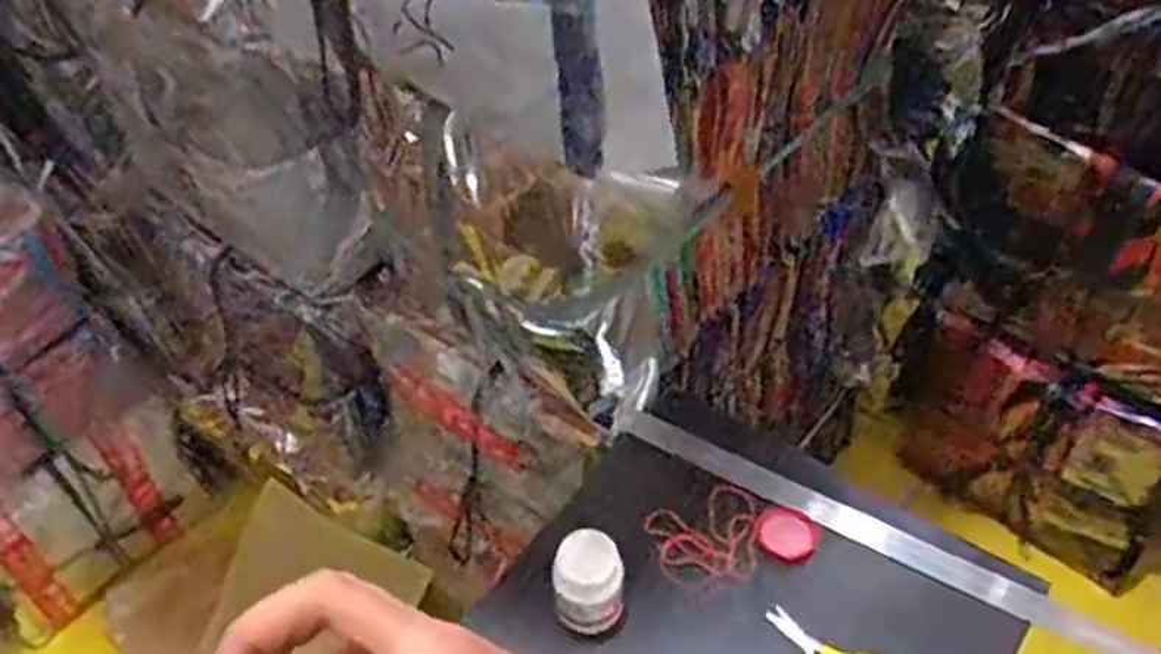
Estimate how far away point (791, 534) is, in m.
0.908
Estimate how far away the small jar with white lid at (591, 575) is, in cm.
85.8
